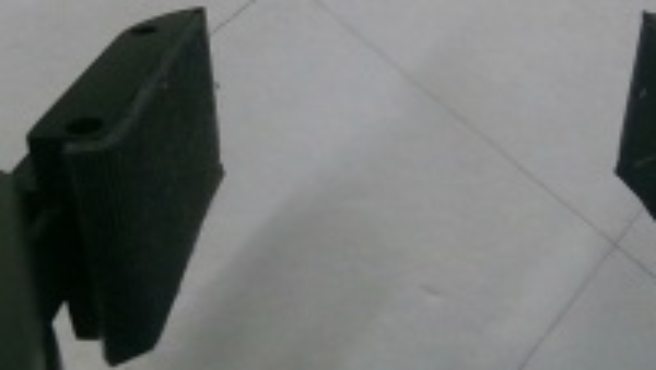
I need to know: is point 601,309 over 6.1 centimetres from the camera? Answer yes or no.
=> Yes
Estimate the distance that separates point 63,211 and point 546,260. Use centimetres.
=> 9.2 centimetres
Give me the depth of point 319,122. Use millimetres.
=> 147 millimetres
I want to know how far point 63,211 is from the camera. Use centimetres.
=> 8.1 centimetres
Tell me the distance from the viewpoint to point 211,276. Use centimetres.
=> 13.5 centimetres
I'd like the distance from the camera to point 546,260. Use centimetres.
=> 13.7 centimetres
